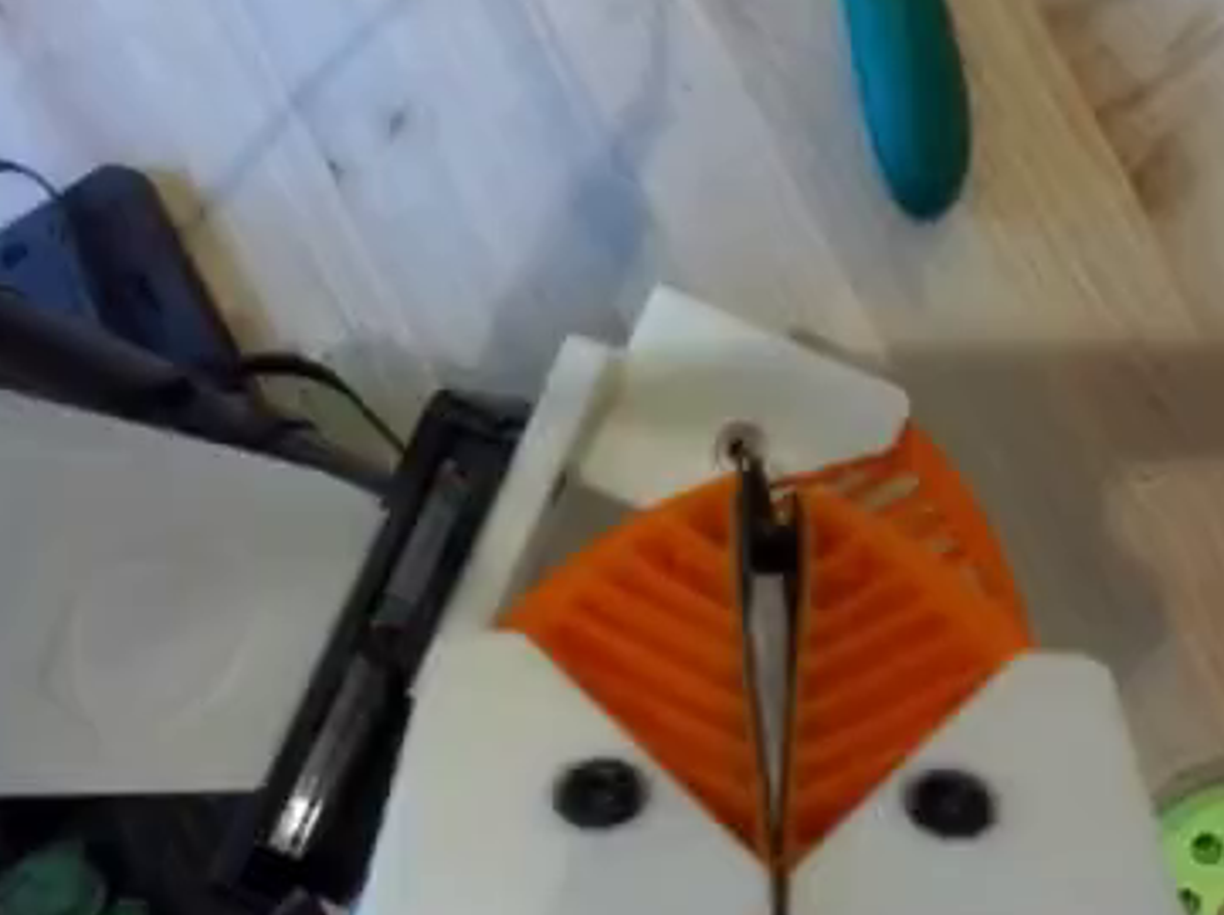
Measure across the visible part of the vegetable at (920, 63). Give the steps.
Actual size: about 3.3 cm
Edge pixels: (853, 78), (962, 54)
Apparent size = sqrt((962 - 853)^2 + (78 - 54)^2) = 112 px
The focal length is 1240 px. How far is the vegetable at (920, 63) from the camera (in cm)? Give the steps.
Depth = focal length * actual size / apparent size = 1240 * 3.3 / 112 = 36.5 cm
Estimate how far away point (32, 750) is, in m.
0.180
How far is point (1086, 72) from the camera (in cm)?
38.4
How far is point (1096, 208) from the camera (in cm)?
38.6
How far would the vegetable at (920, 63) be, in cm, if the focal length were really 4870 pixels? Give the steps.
Depth = focal length * actual size / apparent size = 4870 * 3.3 / 112 = 143.5 cm
